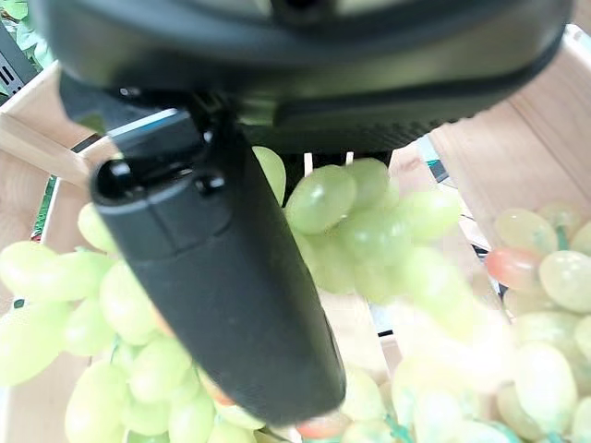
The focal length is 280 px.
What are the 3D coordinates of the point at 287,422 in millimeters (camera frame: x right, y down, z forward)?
(-2, 57, 81)

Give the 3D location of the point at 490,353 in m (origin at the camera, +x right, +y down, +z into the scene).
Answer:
(0.102, 0.066, 0.143)

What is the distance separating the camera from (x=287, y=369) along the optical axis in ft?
0.234

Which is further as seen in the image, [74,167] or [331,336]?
[74,167]

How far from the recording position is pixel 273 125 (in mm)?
63

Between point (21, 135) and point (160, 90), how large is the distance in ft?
1.011

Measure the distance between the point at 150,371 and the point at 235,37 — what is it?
9.8 cm

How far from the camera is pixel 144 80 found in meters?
0.046

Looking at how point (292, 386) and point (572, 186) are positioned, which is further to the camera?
point (572, 186)

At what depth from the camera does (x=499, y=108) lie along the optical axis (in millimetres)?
189

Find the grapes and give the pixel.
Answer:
[368,221]

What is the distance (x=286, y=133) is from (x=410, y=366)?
0.438ft

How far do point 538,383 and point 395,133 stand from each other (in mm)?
122

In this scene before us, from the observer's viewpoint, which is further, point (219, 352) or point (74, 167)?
point (74, 167)

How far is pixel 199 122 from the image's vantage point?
0.166 feet

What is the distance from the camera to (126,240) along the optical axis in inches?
1.96

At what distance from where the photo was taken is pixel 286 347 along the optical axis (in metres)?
0.068

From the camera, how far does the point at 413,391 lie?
0.427 ft
